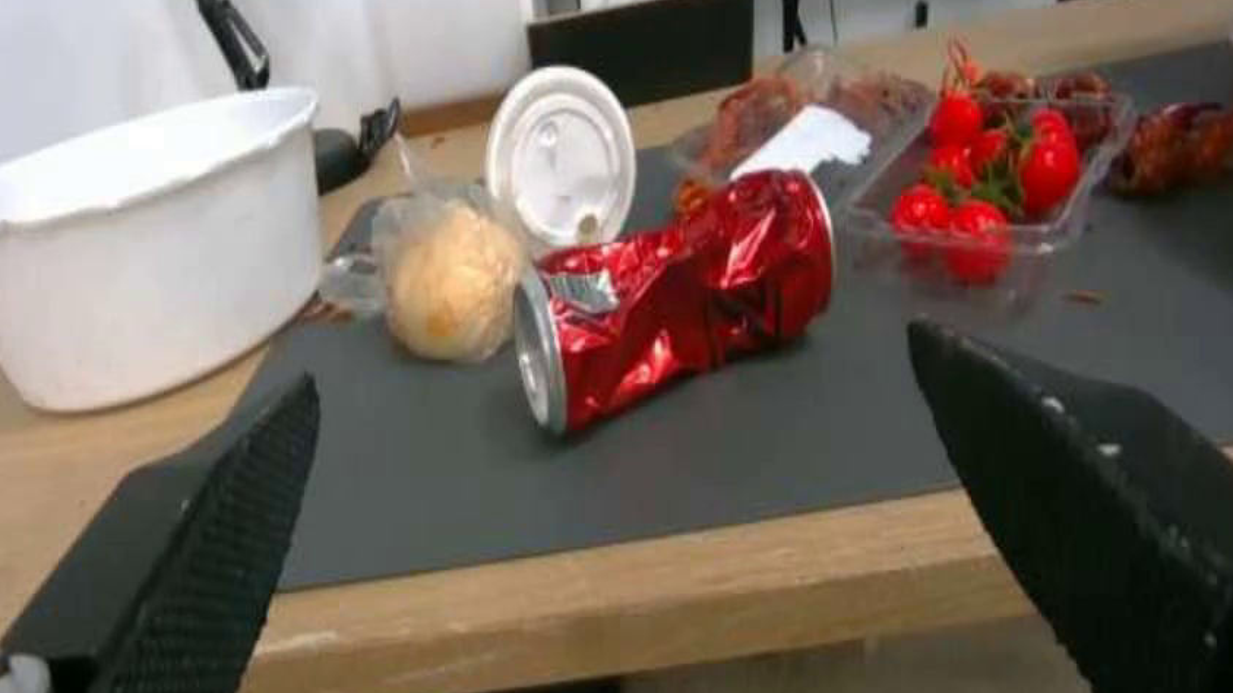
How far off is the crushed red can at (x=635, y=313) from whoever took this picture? 11.5 inches
